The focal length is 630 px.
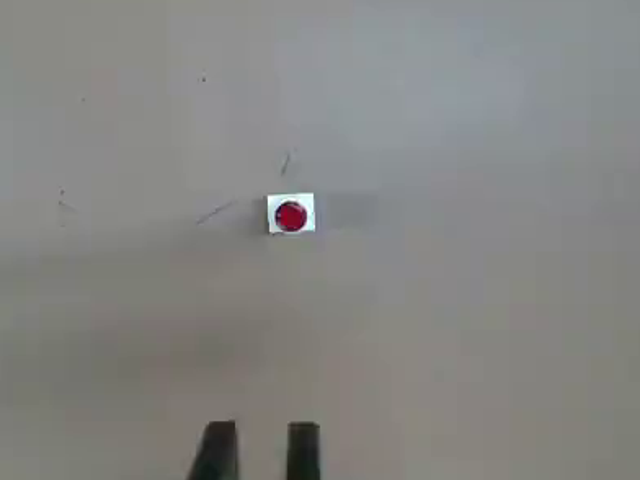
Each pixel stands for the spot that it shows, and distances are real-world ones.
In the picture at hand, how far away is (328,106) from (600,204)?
25.0 centimetres

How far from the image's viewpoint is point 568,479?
0.589 metres

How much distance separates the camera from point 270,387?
1.864 ft

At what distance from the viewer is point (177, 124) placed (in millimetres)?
532

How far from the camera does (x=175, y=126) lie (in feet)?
1.746

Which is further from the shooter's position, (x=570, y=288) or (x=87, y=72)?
(x=570, y=288)

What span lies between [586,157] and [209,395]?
1.282 ft

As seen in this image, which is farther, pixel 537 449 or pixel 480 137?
pixel 537 449

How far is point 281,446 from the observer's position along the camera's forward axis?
22.71 inches

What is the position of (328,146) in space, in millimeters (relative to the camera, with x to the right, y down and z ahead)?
(7, -80, 538)

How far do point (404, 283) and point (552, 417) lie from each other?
18.5 cm

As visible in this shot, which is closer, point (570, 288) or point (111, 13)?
point (111, 13)

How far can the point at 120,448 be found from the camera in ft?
1.879

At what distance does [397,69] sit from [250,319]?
9.82 inches

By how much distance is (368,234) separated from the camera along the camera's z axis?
0.551 m

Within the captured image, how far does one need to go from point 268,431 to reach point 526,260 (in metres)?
0.276

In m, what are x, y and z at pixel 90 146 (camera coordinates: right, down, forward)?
(-0.196, -0.080, 0.532)

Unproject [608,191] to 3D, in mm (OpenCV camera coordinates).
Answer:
(249, -42, 551)

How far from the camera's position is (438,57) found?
20.88 inches

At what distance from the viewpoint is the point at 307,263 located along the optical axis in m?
0.553

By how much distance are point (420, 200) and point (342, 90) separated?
4.53 inches
